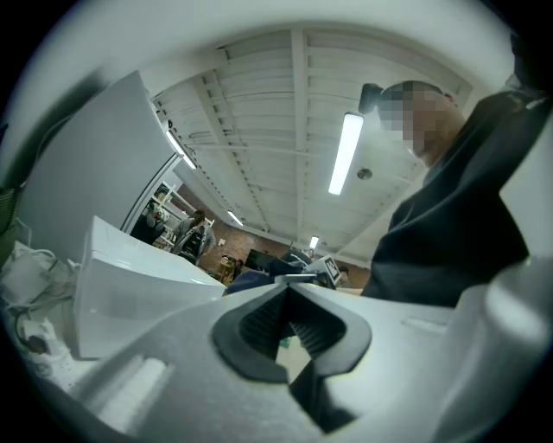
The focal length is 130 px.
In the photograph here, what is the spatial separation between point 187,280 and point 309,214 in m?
3.385

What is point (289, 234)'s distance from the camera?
208.34 inches

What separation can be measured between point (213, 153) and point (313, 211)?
279.6 centimetres

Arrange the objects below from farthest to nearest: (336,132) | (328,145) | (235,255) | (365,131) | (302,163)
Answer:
(235,255)
(302,163)
(328,145)
(336,132)
(365,131)

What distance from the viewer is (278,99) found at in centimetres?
131.7

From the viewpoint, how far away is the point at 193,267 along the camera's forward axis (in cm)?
49.8

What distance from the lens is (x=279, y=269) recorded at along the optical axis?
0.209 metres

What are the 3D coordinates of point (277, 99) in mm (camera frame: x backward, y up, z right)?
(-1330, 1543, -18)

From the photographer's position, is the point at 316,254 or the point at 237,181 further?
the point at 316,254

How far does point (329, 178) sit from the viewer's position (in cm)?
220.2

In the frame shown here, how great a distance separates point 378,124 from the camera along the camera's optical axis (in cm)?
110.4

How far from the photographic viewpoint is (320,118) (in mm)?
1364

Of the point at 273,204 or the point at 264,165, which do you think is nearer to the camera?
the point at 264,165

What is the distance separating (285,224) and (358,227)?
2.375 meters

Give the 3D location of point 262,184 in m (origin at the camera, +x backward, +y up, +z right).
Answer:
(-3.135, 0.863, -0.417)

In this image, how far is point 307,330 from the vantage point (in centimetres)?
8.0

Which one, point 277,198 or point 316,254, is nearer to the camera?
point 277,198

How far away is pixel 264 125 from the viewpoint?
173.0cm

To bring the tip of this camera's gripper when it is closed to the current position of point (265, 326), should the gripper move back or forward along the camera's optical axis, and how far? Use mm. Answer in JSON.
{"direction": "back", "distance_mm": 35}

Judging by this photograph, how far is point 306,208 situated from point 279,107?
2.389 meters

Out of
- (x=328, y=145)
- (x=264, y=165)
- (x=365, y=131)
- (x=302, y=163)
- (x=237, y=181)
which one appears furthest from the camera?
(x=237, y=181)

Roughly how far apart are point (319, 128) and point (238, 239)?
4.366m

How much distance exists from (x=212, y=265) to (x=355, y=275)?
5.357m

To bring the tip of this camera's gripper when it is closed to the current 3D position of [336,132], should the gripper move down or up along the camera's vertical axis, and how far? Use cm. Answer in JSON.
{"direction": "up", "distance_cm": 119.5}

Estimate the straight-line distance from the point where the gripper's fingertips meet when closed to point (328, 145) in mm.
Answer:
2035

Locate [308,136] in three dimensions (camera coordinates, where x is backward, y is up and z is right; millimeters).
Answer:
(-1653, 1191, 423)

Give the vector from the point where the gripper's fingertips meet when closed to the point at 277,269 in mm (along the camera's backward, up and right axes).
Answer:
(-99, -30, -10)
